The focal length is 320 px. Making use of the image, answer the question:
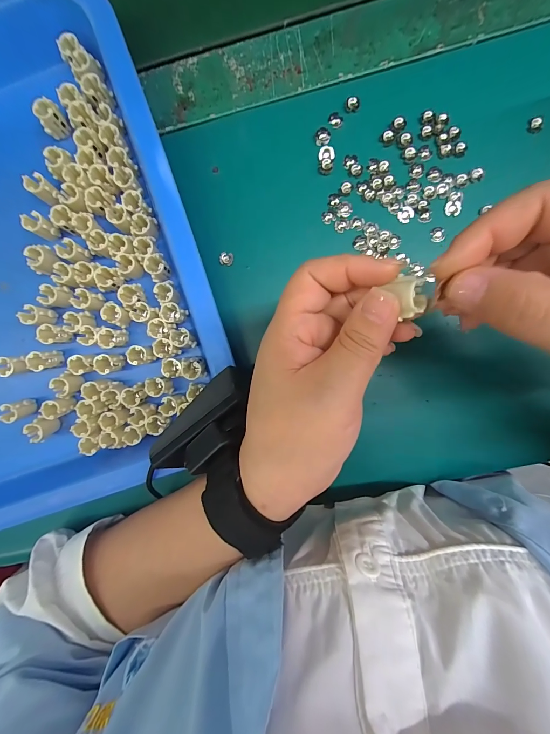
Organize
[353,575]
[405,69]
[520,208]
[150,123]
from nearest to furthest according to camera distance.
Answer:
[520,208] < [353,575] < [150,123] < [405,69]

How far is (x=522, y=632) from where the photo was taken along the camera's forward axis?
119mm

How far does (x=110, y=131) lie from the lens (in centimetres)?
22.2

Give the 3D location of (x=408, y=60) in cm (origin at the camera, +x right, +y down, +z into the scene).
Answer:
(9.6, -21.9, 22.8)

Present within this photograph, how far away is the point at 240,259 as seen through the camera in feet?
0.800

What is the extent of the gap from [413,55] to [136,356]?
0.965 feet

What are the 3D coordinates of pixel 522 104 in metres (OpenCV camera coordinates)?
(0.177, -0.187, 0.227)

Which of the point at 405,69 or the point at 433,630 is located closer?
the point at 433,630

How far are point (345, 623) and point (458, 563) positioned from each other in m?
0.058

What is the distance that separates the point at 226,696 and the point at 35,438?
0.207 m

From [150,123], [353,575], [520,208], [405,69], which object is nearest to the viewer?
[520,208]

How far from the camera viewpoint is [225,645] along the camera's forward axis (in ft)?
0.437

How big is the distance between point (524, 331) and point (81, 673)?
27.2 centimetres

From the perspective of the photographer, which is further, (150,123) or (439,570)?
(150,123)

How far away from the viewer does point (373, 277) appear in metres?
0.141

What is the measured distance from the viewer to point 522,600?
0.418 feet

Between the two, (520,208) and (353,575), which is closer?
(520,208)

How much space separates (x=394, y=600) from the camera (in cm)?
13.6

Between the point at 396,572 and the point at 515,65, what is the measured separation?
340mm

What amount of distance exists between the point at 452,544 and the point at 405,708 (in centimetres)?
6.6

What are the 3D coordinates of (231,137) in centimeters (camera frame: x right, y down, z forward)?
(-3.2, -16.9, 23.5)

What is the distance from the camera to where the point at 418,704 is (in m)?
0.120

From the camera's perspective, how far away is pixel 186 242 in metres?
0.208
